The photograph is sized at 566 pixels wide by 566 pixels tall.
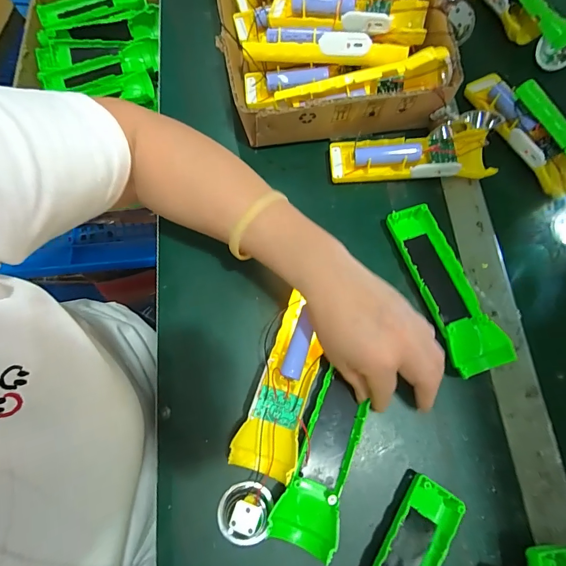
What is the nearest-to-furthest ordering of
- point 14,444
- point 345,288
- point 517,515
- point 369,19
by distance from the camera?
point 14,444, point 345,288, point 517,515, point 369,19

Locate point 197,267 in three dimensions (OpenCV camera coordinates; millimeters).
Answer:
(-83, -15, 360)

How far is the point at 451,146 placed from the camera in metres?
0.371

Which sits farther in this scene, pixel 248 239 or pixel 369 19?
pixel 369 19

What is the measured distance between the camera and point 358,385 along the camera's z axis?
0.958 feet

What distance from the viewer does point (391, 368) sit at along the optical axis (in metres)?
0.260

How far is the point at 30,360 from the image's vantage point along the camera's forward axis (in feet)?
0.605

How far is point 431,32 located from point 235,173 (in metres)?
0.262

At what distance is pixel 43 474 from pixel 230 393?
0.153 m

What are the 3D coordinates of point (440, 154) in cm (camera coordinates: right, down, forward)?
(15.8, -12.8, 36.9)

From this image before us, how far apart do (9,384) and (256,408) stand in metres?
0.171

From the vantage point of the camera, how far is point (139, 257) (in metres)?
0.559

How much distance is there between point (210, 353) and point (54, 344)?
0.503 ft

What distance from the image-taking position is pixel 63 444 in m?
0.199

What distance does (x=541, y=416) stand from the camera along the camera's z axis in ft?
1.054

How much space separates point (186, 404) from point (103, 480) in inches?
4.18

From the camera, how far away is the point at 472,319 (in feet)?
1.108

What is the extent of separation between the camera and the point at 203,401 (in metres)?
0.322

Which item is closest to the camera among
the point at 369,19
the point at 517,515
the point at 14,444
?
the point at 14,444

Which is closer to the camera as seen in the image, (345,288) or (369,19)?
(345,288)

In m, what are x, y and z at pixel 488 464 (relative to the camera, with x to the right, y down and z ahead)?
(0.173, 0.153, 0.311)

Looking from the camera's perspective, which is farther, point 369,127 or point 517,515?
point 369,127

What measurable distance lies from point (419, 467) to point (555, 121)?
0.359m
